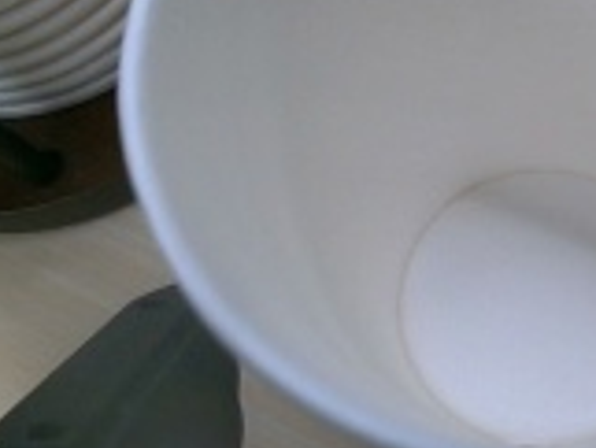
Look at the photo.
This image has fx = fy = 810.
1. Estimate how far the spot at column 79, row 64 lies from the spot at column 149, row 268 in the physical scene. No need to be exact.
4 cm
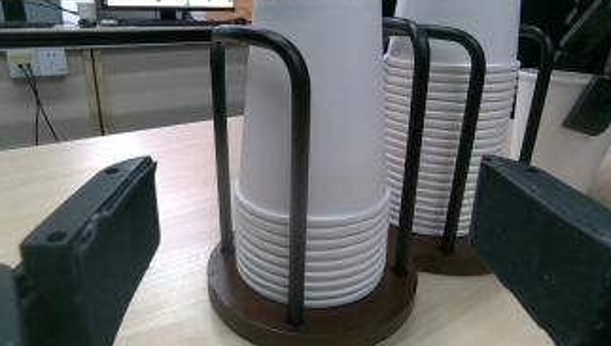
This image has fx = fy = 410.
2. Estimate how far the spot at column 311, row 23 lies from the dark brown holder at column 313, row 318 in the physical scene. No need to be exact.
12 cm
